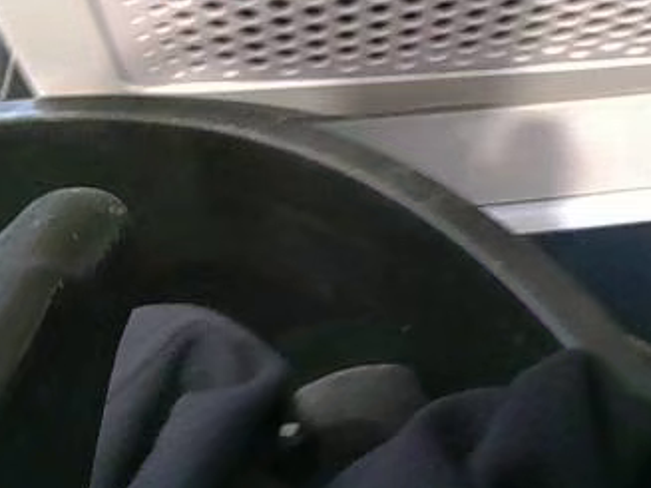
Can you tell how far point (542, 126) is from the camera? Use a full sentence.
Relative to the camera, point (542, 126) sits at a depth of 24.2 cm.
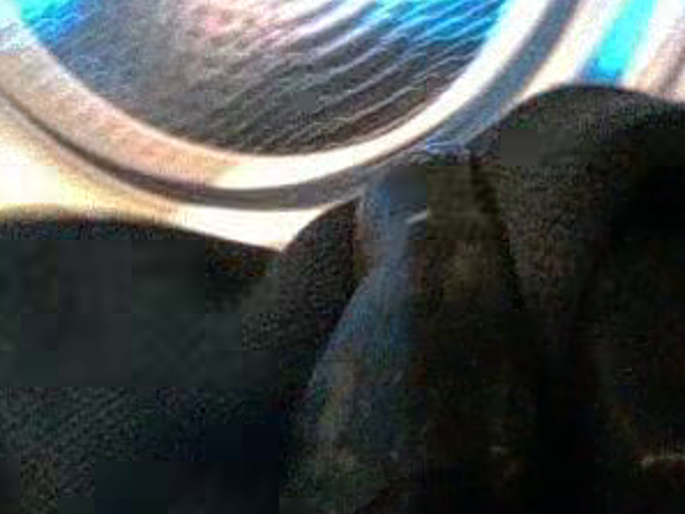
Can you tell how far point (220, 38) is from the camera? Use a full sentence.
Relative to the camera, point (220, 38) sits at a depth of 45.3 cm.
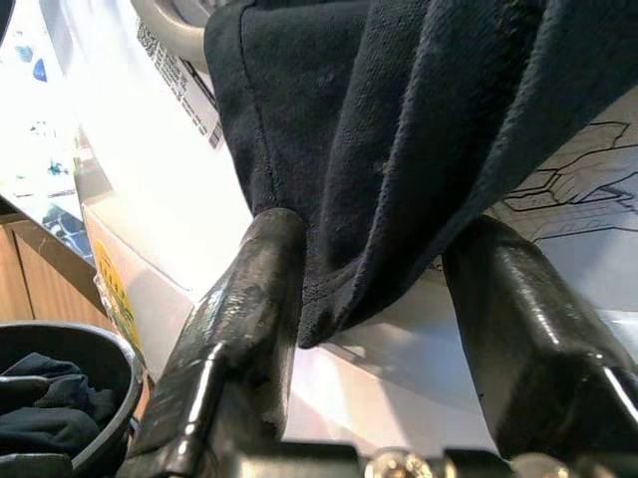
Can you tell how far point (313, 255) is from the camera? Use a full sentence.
Relative to the camera, point (313, 255) sits at a depth of 10.8 cm.
